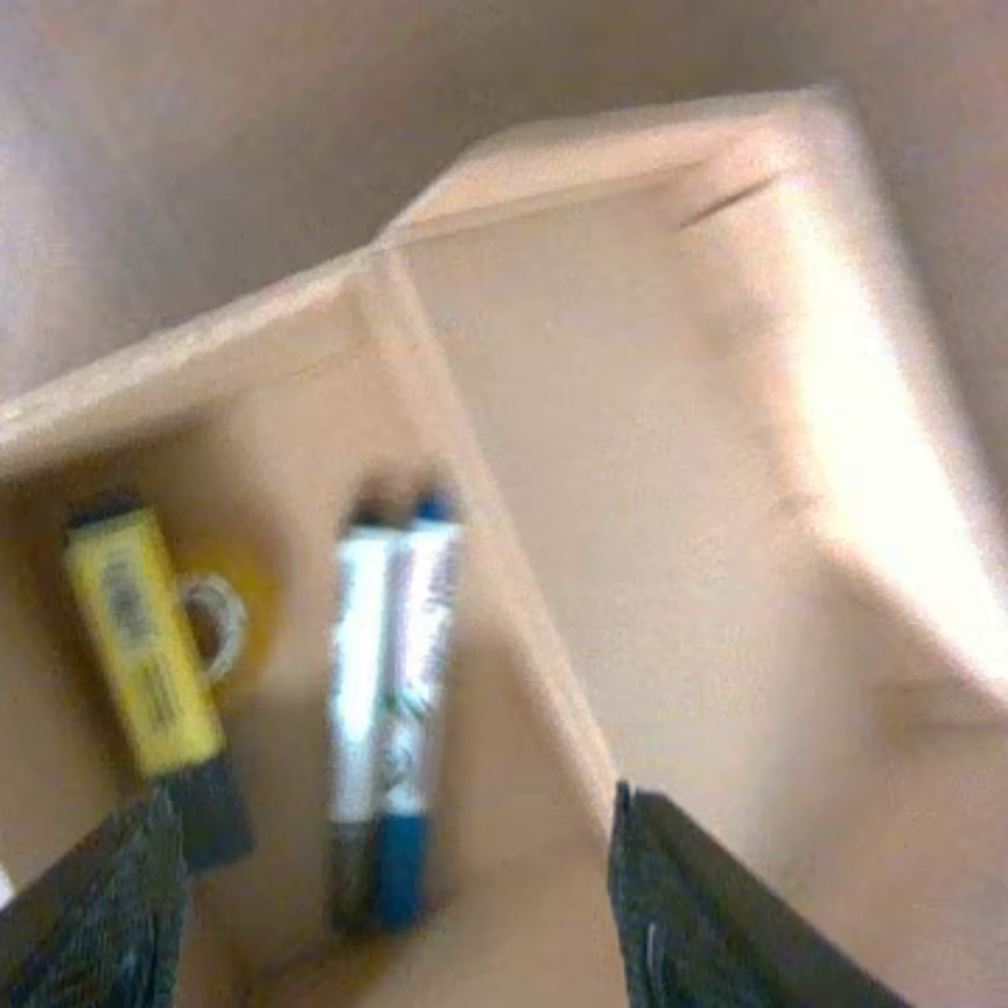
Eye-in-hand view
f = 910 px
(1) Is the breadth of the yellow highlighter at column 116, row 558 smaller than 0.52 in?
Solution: No.
